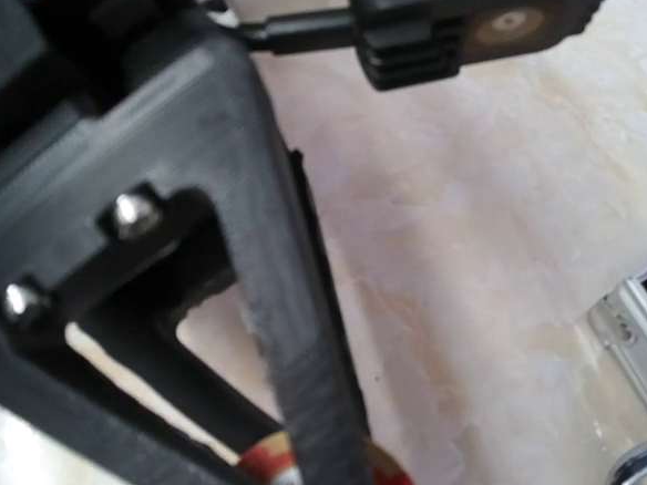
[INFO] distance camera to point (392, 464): 99 mm
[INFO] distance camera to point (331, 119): 243 mm
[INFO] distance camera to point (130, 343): 116 mm
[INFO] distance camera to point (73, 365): 84 mm
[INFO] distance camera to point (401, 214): 222 mm
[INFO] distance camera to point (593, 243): 223 mm
